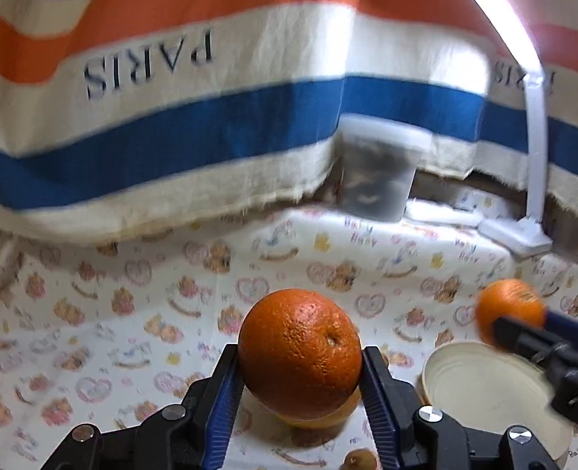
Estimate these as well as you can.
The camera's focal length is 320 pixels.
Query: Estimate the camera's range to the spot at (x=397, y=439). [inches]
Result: 2.5
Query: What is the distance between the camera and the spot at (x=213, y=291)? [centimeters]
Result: 33.5
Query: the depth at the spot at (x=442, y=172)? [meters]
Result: 0.349
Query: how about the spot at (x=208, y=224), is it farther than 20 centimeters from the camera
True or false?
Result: true
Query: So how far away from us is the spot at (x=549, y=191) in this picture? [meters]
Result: 0.328
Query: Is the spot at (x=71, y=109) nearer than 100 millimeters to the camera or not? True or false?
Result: false
